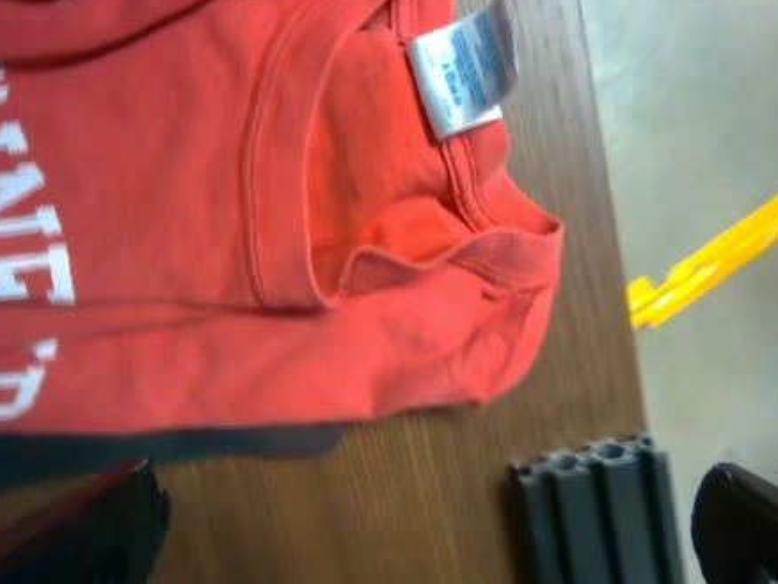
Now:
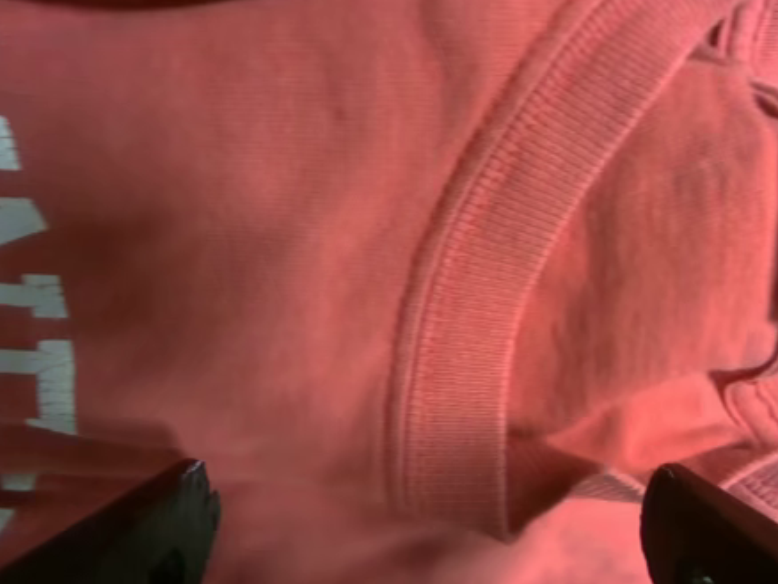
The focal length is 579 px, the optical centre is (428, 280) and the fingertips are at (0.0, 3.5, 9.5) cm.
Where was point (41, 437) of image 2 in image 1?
[56, 307]
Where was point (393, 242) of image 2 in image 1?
[226, 152]
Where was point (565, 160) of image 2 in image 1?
[302, 89]
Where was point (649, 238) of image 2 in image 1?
[353, 119]
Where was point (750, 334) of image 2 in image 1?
[421, 155]
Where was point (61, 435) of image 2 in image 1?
[67, 304]
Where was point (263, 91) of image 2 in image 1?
[143, 89]
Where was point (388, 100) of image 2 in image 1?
[204, 81]
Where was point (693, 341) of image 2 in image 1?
[391, 166]
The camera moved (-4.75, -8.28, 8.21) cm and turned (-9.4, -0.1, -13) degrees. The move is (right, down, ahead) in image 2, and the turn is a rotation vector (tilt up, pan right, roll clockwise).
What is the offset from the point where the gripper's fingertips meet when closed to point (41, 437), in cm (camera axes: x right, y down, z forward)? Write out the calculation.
In image 1: (56, 307)
Lens distortion: small
Corrected for the turn = (56, 307) rotated by (9.4, 0.1, 13) degrees = (65, 126)
Disparity in y = 126 - 437 = -311 px
Pixels from centre = 126 - 280 = -154 px
Depth = (focal length * move down - pixels from centre * move ahead) / disparity = (579 * (-8.28) - (-154) * 8.21) / (-311) = (-4794.12 - (-1264.34)) / (-311) = -3529.78 / (-311) = 11.3 cm
Right of the camera = (x - centre x) * depth / focal length = (41 - 428) * 11.3 / 579 = -7.6 cm
Down from the camera = (y - centre y) * depth / focal length = (437 - 280) * 11.3 / 579 = 3.1 cm
Offset = (right, down, depth) - fingertips = (-7.6, 3.1, 11.3) - (0.0, 3.5, 9.5) = (-7.6, -0.4, 1.8) cm
Between the fingers? no
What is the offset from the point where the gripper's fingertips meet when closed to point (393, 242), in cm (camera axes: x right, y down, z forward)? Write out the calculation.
In image 1: (226, 152)
Lens distortion: small
Corrected for the turn = (226, 152) rotated by (9.4, 0.1, 13) degrees = (262, 3)
Disparity in y = 3 - 242 = -239 px
Pixels from centre = 3 - 280 = -277 px
Depth = (focal length * move down - pixels from centre * move ahead) / disparity = (579 * (-8.28) - (-277) * 8.21) / (-239) = (-4794.12 - (-2274.17)) / (-239) = -2519.95 / (-239) = 10.5 cm
Right of the camera = (x - centre x) * depth / focal length = (393 - 428) * 10.5 / 579 = -0.6 cm
Down from the camera = (y - centre y) * depth / focal length = (242 - 280) * 10.5 / 579 = -0.7 cm
Offset = (right, down, depth) - fingertips = (-0.6, -0.7, 10.5) - (0.0, 3.5, 9.5) = (-0.6, -4.2, 1.0) cm
Between the fingers? no
